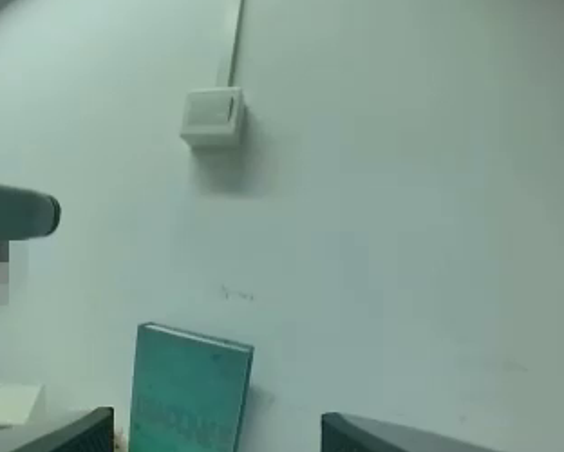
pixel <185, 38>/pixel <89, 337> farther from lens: Pixel <185, 38>.
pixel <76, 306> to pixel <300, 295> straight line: 40 centimetres.
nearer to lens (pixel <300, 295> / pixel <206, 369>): Pixel <206, 369>.
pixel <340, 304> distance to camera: 37 centimetres.
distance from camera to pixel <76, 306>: 39 centimetres.
